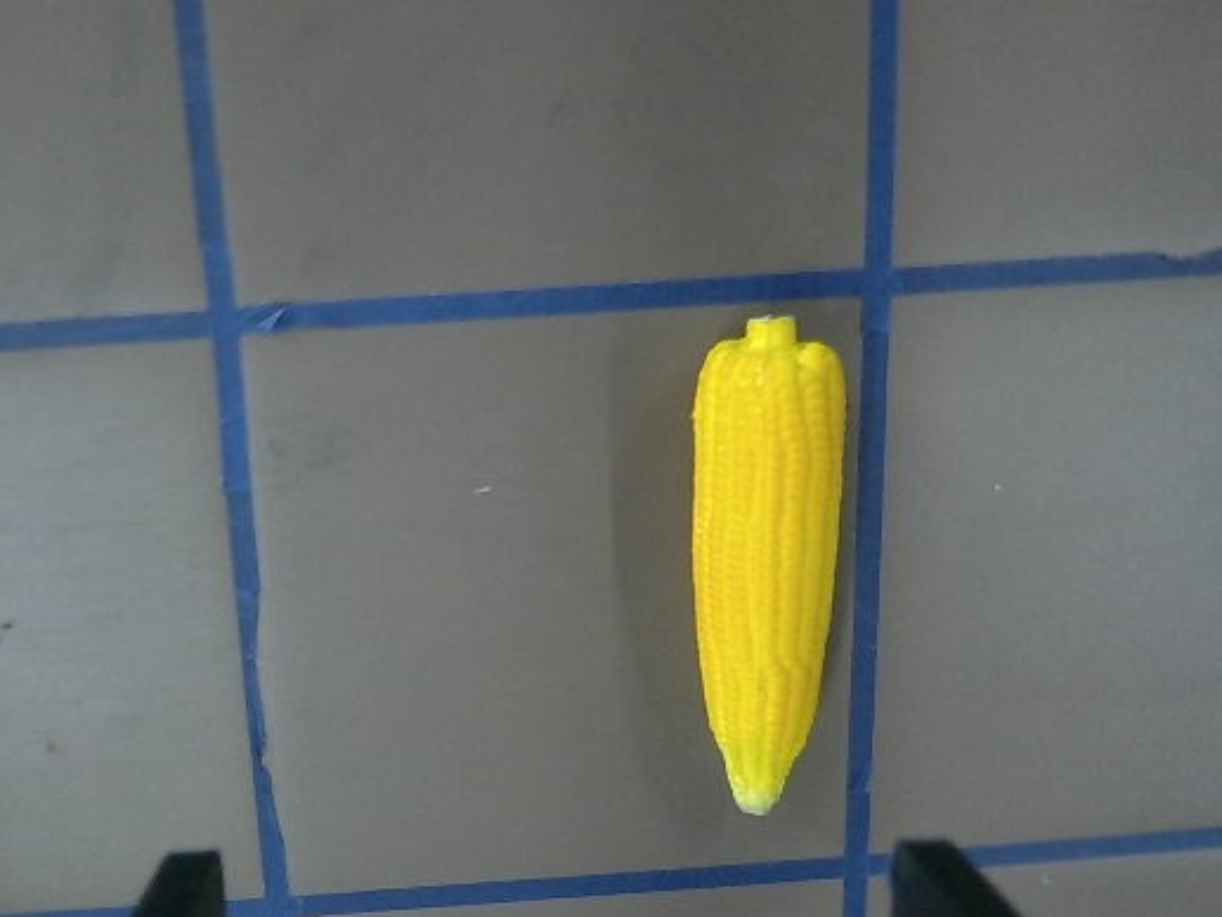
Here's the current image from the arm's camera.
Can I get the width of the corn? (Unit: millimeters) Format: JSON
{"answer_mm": 47}
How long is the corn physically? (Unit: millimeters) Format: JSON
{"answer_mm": 185}
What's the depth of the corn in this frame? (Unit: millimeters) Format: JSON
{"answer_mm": 358}
